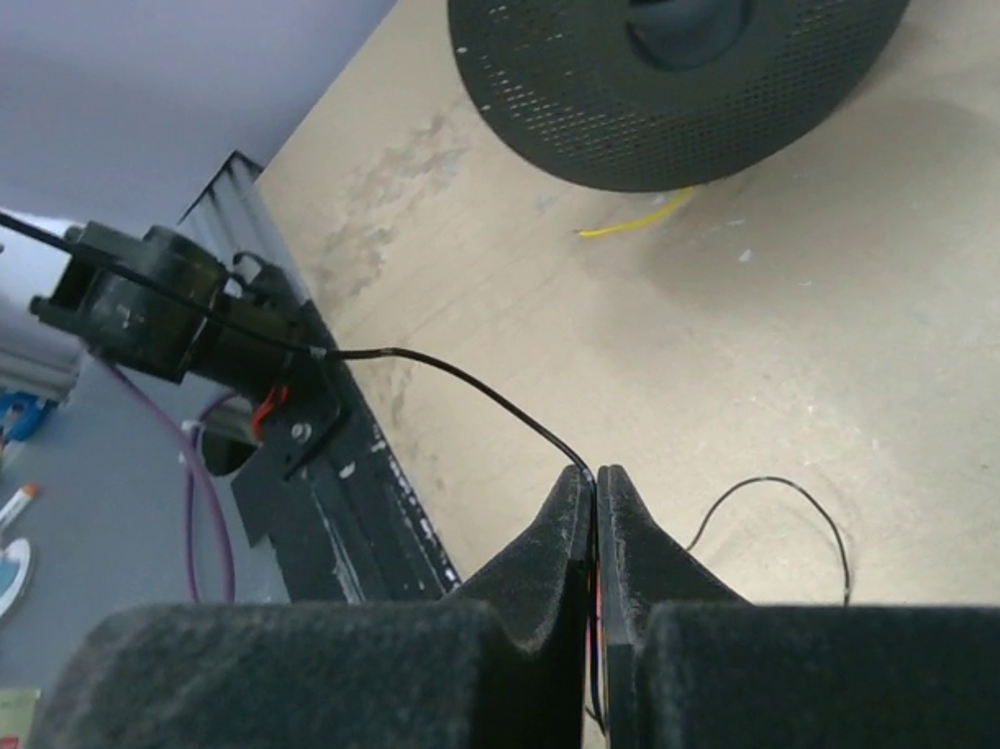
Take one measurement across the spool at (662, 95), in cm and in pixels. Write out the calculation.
True size ≈ 18.1 cm
Endpoints: (471, 95), (848, 95)
Apparent size = 848 − 471 = 377 px
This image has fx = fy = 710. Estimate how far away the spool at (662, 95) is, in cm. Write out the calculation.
Depth = focal length × true size ÷ apparent size = 710 × 18.1 ÷ 377 = 34.1 cm
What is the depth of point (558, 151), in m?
0.34
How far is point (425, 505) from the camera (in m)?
0.42
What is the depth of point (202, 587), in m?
0.50
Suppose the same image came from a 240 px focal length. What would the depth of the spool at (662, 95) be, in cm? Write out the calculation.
Depth = focal length × true size ÷ apparent size = 240 × 18.1 ÷ 377 = 11.5 cm
